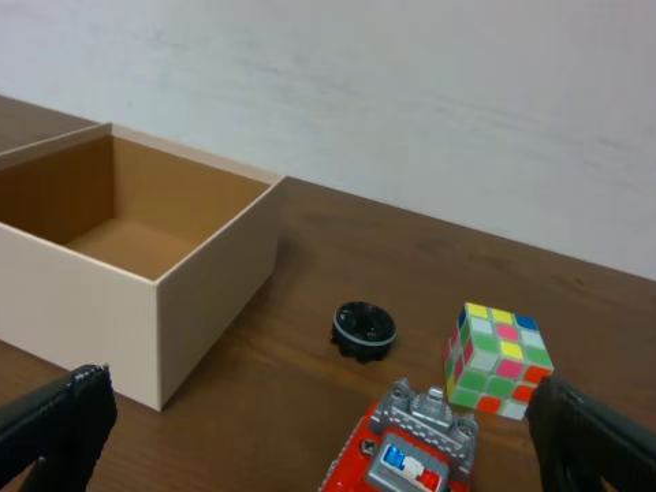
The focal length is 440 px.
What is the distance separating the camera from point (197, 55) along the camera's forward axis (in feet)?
1.947

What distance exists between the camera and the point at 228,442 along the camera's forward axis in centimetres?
27.1

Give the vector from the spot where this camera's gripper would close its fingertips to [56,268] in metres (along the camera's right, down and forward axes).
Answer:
(-0.149, -0.022, 0.148)

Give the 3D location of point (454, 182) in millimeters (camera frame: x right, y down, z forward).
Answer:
(166, -83, 585)

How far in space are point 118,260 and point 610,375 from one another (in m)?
0.454

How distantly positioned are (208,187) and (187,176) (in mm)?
22

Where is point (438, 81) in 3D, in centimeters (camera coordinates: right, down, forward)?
(13.2, -19.8, 53.3)

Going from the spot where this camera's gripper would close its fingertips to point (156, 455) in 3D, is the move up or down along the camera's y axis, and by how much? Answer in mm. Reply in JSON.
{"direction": "down", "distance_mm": 87}

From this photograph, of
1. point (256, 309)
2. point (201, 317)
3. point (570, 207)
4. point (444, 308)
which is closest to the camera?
point (201, 317)

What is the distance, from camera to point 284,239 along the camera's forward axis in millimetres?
488

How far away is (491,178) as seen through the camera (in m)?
0.571

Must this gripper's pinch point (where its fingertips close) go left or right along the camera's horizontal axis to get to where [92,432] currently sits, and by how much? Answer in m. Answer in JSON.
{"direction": "left", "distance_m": 0.045}

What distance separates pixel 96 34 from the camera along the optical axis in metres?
0.619

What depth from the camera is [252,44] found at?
568 mm

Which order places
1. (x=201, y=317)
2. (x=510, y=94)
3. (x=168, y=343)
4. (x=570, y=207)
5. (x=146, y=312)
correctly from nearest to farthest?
(x=146, y=312), (x=168, y=343), (x=201, y=317), (x=510, y=94), (x=570, y=207)

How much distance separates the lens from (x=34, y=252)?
24.2 cm

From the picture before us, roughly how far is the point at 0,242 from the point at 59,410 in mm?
223

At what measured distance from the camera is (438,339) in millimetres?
394

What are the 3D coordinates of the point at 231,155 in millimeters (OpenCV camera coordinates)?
(-142, -134, 649)

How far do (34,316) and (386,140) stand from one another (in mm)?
443

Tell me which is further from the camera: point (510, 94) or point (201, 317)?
point (510, 94)

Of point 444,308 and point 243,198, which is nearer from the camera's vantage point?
point 243,198

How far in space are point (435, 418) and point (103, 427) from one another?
19.2 cm

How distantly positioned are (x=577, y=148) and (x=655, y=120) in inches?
3.15

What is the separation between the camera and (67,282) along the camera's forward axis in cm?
24.5

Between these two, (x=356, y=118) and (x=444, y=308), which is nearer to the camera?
(x=444, y=308)

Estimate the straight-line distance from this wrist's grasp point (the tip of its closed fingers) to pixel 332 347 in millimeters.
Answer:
269
